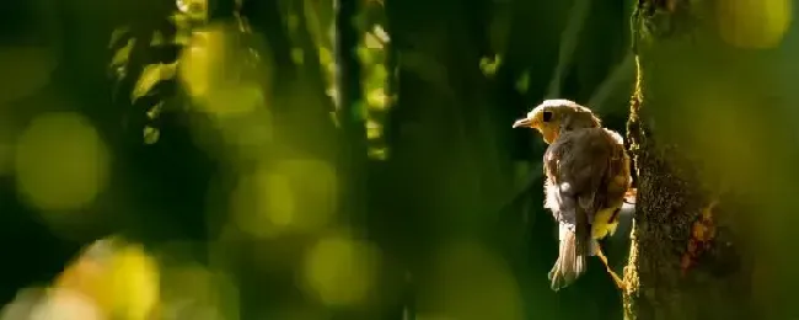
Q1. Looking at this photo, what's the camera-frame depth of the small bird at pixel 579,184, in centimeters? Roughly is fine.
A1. Approximately 108 cm.

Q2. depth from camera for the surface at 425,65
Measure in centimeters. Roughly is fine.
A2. Approximately 126 cm.

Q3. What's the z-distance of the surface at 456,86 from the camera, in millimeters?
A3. Approximately 1274 mm.

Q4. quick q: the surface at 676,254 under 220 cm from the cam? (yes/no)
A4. Yes.

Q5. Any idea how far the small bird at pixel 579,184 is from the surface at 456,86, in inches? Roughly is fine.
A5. Approximately 9 in.

